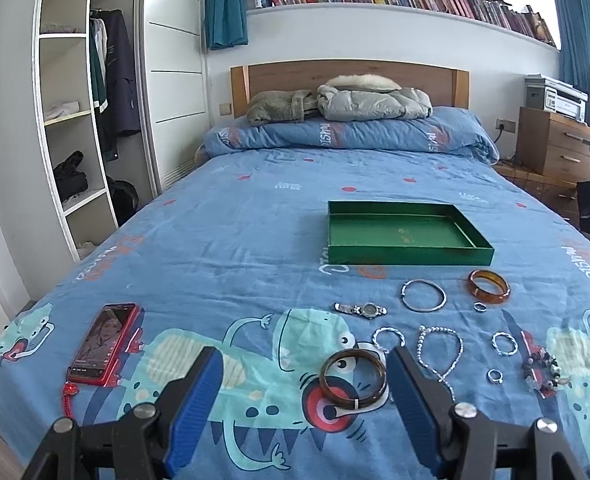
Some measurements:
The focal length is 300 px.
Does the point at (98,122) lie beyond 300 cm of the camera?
No.
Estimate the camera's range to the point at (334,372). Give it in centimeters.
Approximately 31.2 cm.
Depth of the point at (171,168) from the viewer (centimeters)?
About 160.5 cm from the camera.
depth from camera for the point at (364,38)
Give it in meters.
Approximately 1.607 m.
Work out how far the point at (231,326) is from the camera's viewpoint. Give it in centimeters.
It's about 38.3 cm away.
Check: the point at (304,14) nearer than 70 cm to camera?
No.
